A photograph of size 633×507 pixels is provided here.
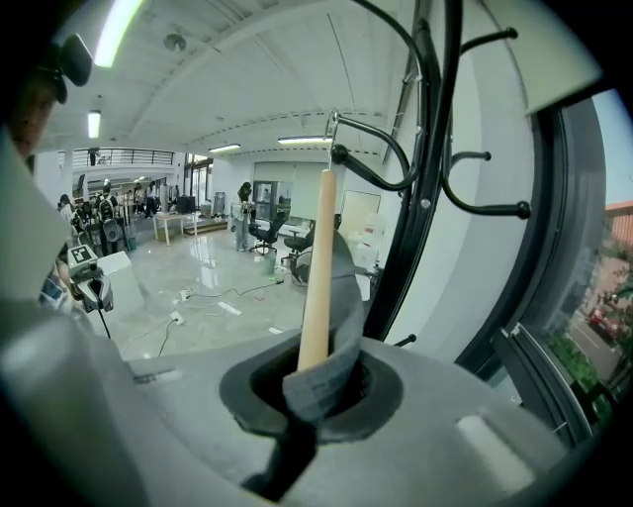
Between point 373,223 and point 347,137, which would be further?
point 347,137

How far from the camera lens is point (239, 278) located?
2.285 m

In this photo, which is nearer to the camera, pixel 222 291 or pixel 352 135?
pixel 222 291

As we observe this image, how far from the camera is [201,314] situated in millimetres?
1416

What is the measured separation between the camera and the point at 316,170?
4.176 meters

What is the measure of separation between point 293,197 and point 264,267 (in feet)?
8.933

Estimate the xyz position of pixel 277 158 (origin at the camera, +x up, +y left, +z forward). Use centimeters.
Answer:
(300.9, 129.3, 427.3)

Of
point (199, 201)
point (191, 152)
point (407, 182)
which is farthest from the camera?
point (199, 201)

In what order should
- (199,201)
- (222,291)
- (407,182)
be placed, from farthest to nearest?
1. (199,201)
2. (222,291)
3. (407,182)

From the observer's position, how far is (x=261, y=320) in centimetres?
156.6

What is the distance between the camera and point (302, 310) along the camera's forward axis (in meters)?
1.830

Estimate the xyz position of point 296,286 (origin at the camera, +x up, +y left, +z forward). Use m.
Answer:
(-0.548, 0.341, 2.333)

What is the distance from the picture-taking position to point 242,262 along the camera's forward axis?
9.254 feet

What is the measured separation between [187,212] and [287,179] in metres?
3.172

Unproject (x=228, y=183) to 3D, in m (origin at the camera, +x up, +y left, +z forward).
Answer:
(2.523, 3.254, 4.740)

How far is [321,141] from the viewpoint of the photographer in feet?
8.524

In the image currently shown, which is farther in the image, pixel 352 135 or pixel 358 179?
pixel 358 179

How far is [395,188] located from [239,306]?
6.628ft

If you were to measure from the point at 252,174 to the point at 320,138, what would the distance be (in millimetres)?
3122

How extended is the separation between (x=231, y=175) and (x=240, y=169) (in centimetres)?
43.6

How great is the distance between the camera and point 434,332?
0.328 meters

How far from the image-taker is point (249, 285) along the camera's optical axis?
216.3 cm

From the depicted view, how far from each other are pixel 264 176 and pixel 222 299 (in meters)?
4.312
